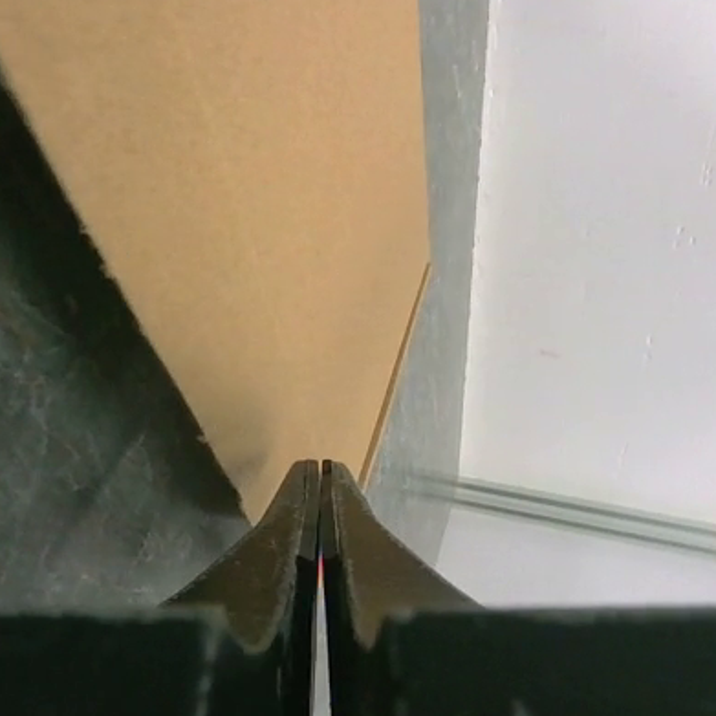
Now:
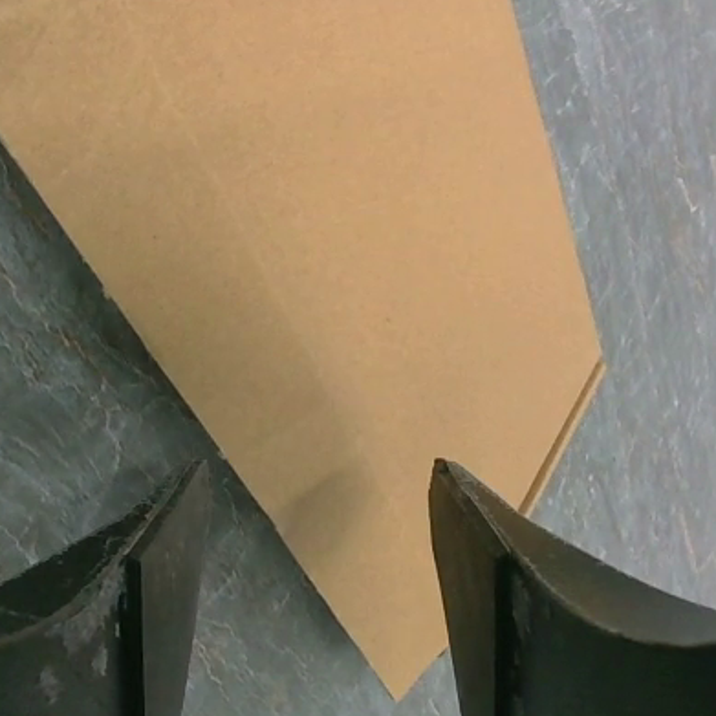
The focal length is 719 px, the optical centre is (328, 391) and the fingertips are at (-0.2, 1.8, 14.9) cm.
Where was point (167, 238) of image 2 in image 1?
[168, 187]
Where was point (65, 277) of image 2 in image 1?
out of view
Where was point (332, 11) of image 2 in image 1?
out of view
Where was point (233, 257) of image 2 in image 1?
[221, 202]
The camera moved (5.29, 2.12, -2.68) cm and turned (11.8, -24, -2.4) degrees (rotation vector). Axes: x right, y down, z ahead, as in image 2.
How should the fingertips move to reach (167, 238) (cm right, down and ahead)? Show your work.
Match in image 1: (168, 187)
Lens distortion: small
Without the rotation = (168, 187) rotated by (-11.8, 24, 2.4) degrees = (480, 342)
Disparity in x = 480 - 167 = 313 px
Pixels from centre = 480 - 328 = 152 px
Depth = (focal length * move right - pixels from centre * move ahead) / disparity = (719 * 5.29 - 152 * (-2.68)) / 313 = (3803.51 - (-407.36)) / 313 = 4210.87 / 313 = 13.5 cm
Right of the camera = (x - centre x) * depth / focal length = (167 - 328) * 13.5 / 719 = -3.0 cm
Down from the camera = (y - centre y) * depth / focal length = (238 - 391) * 13.5 / 719 = -2.9 cm
From the fingertips = (right, down, depth) - fingertips = (-3.0, -2.9, 13.5) - (-0.2, 1.8, 14.9) = (-2.8, -4.7, -1.4) cm
Would closing now pinch that exact spot? no
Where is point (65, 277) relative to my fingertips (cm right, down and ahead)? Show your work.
Match in image 1: out of view, so can't triangulate
Depth by eye ~ 15.2 cm
Right of the camera = (x - centre x) * depth / focal length = (65 - 328) * 15.2 / 719 = -5.6 cm
Down from the camera = (y - centre y) * depth / focal length = (277 - 391) * 15.2 / 719 = -2.4 cm
From the fingertips = (right, down, depth) - fingertips = (-5.6, -2.4, 15.2) - (-0.2, 1.8, 14.9) = (-5.4, -4.2, 0.3) cm
Would closing now pinch that exact spot? no
